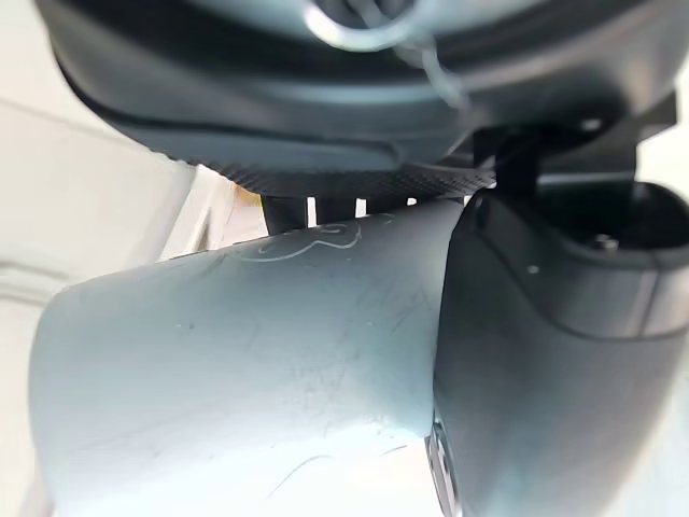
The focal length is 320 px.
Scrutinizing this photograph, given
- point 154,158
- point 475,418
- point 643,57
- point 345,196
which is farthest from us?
point 154,158

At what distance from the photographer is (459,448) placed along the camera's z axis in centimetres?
6.9

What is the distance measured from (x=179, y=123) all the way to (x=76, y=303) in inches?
2.21

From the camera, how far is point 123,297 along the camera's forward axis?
0.076m

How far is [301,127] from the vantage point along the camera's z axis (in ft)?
0.163

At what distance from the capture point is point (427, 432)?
7.7 centimetres

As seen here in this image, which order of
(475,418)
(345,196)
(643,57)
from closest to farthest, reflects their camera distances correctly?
(643,57) < (475,418) < (345,196)

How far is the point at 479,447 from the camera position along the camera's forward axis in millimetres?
63

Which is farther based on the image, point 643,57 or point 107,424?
point 107,424

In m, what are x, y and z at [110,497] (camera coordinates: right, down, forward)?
(-0.051, 0.046, 0.065)

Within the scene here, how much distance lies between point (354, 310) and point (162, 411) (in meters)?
0.046

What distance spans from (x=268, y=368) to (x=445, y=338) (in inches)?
1.53

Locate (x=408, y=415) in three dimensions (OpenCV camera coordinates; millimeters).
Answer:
(11, 32, 74)

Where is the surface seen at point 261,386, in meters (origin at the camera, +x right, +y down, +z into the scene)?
(-0.021, 0.024, 0.069)

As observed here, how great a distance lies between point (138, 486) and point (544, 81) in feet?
0.331

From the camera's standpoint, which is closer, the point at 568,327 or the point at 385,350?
the point at 568,327

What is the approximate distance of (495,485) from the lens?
0.063 meters

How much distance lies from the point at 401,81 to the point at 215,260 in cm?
5.9

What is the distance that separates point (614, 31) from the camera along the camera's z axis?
38mm

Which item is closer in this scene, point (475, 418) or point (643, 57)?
point (643, 57)

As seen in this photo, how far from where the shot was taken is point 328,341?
73mm

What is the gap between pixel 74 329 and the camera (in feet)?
0.236

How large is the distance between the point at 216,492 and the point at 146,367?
1.20 inches
